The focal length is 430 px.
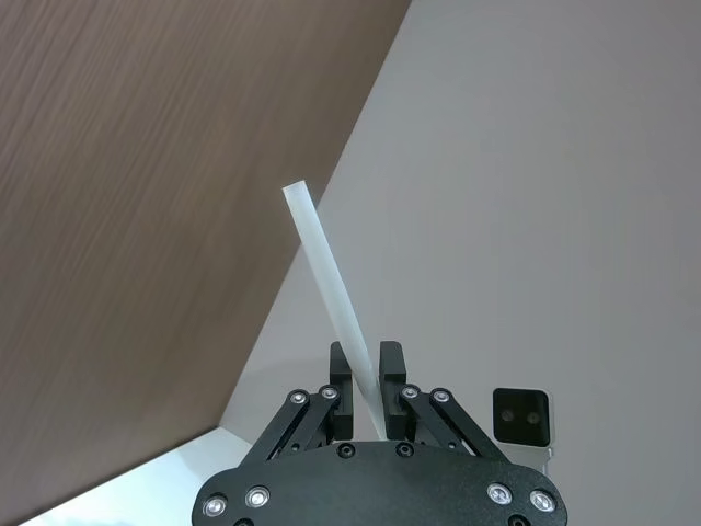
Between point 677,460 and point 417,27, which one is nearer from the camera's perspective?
point 677,460

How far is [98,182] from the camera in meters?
0.35

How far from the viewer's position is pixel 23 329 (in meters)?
0.34

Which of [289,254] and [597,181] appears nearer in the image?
[597,181]

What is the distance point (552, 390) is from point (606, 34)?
598mm

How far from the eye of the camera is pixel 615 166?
2.266ft

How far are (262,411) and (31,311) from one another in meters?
0.55

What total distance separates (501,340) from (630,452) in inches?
9.56

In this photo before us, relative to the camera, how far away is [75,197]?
335 mm

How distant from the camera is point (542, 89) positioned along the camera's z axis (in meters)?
0.73

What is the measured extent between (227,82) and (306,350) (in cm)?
51.3

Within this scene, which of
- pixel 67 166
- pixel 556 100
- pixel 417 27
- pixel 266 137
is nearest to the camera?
pixel 67 166

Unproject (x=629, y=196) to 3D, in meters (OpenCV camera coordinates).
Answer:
(0.445, -0.109, 0.680)

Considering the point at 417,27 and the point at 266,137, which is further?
the point at 417,27

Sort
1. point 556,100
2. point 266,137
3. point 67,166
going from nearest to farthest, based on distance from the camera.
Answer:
point 67,166
point 266,137
point 556,100

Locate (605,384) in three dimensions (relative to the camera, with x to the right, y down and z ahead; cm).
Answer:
(39.6, 18.4, 66.1)

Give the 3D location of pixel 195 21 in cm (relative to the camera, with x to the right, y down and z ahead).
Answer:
(-13.4, -21.3, 37.3)

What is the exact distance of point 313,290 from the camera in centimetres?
82.7

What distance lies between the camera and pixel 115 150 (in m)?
0.35

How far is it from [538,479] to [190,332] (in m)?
0.54

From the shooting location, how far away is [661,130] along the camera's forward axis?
0.68m

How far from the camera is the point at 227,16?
40.5 cm

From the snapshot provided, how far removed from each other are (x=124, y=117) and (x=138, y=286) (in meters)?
0.18
